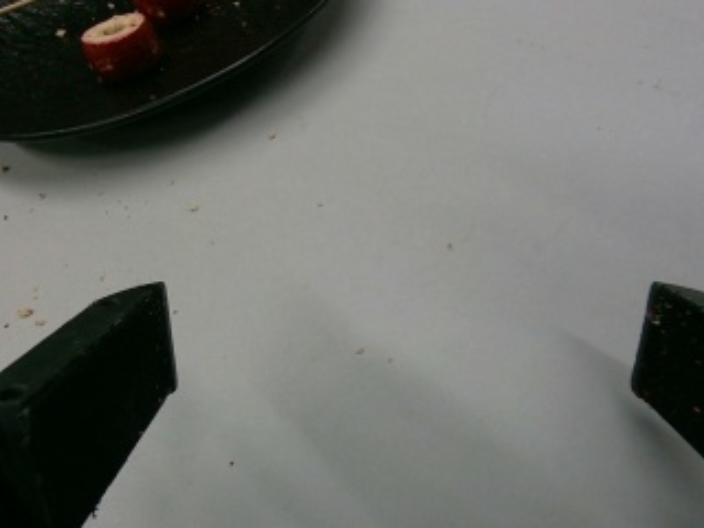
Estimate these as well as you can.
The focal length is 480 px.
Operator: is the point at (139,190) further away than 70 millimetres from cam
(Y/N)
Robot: Y
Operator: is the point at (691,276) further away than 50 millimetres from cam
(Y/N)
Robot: Y
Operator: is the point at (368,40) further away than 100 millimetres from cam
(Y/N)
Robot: Y
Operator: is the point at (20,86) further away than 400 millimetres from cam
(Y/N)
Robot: N
